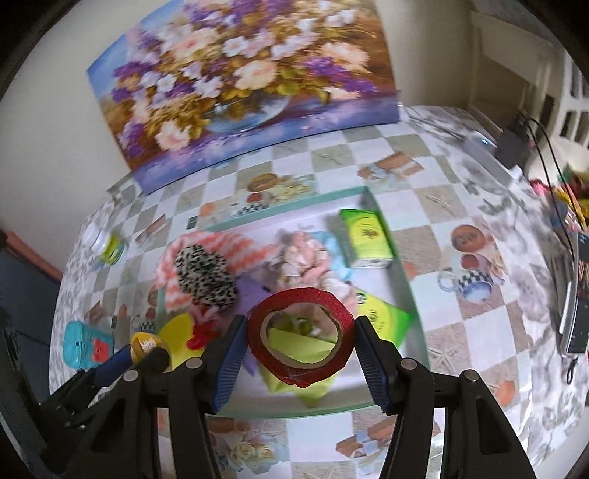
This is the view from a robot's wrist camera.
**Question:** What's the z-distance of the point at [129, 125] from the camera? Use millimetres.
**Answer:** Approximately 316 mm

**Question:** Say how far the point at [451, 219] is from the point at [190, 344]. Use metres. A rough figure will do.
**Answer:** Approximately 0.34 m

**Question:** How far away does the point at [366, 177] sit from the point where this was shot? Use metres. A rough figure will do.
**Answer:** Approximately 0.30 m

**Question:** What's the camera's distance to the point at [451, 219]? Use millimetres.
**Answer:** Approximately 239 mm

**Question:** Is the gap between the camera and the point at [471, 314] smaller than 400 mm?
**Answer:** Yes

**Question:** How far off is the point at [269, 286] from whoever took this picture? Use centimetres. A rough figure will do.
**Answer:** Approximately 22 cm

